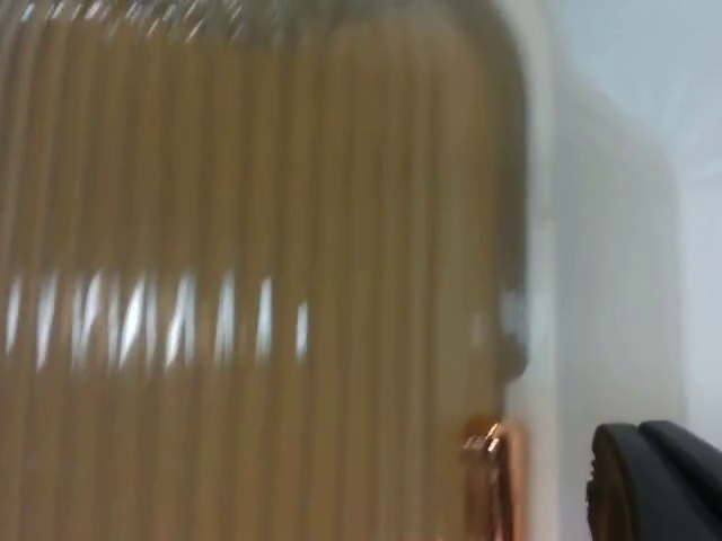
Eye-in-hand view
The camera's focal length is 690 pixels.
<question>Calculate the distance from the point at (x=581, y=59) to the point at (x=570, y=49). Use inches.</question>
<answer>0.3 inches</answer>
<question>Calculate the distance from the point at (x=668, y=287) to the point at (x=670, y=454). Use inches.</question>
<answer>7.5 inches</answer>
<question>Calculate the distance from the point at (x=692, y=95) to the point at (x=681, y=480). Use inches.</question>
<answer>8.9 inches</answer>
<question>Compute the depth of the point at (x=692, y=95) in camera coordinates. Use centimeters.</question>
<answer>27.8 centimeters</answer>
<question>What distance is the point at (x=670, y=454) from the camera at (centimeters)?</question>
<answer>10.2 centimeters</answer>
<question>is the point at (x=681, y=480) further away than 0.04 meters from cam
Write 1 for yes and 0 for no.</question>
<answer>1</answer>
